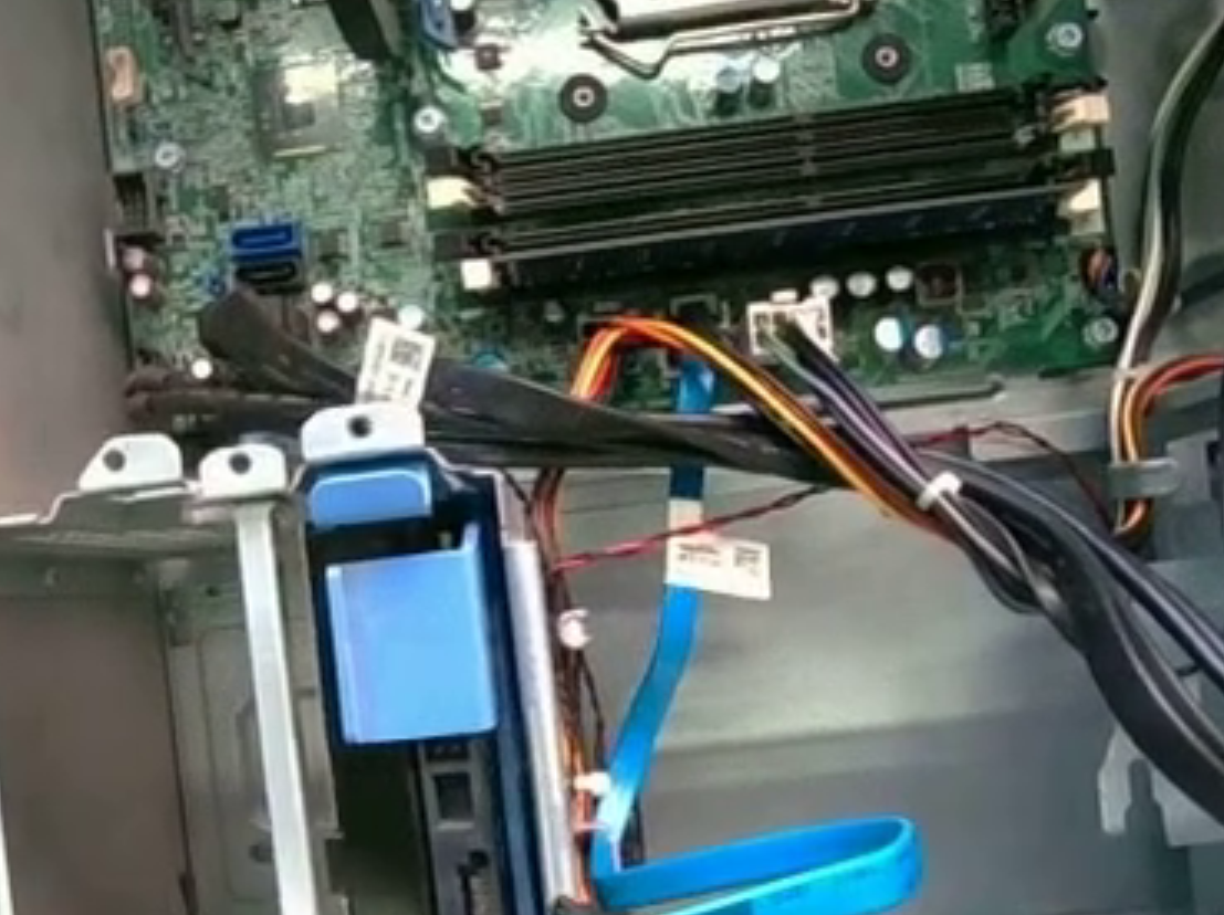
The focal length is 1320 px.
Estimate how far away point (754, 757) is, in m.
0.341
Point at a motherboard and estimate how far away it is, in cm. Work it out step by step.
Pixel: (492, 67)
Edge pixels: (101, 86), (1096, 86)
Size in the image = 1096 - 101 = 995 px
Actual size: about 24.1 cm
Distance = focal length * actual size / size in the image = 1320 * 24.1 / 995 = 32.0 cm
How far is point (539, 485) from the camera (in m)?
0.275
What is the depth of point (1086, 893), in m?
0.336
